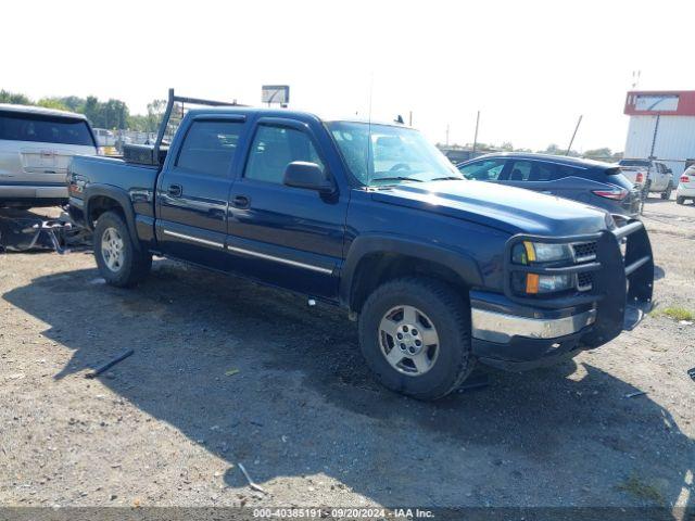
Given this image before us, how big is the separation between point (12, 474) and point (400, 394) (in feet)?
7.75

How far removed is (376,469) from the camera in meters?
3.20

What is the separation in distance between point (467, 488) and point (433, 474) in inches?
7.9

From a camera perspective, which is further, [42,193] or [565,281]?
[42,193]

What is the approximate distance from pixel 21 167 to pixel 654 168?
24.1m

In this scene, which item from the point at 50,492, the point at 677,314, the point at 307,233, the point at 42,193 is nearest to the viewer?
the point at 50,492

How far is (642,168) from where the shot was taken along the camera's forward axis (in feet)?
74.5

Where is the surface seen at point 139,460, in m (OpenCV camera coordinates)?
(-1.15, 1.11, 3.18)

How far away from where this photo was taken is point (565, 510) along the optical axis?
2.93 metres

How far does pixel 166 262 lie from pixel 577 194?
6051mm

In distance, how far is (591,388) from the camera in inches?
173

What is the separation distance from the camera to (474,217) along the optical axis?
3605mm

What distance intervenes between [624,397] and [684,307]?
304 centimetres

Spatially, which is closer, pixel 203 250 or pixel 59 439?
pixel 59 439

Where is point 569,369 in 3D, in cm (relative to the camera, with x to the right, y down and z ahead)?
(182, 90, 471)

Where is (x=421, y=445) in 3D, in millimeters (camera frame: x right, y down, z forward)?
(447, 1112, 3451)

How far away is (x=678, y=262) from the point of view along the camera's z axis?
9516mm

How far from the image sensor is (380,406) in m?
3.90

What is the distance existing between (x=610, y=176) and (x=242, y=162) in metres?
6.19

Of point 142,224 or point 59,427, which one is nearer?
point 59,427

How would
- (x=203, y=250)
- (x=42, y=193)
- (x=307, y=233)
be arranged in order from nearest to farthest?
1. (x=307, y=233)
2. (x=203, y=250)
3. (x=42, y=193)

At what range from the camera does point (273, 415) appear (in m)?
3.73

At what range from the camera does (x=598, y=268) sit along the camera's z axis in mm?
3713
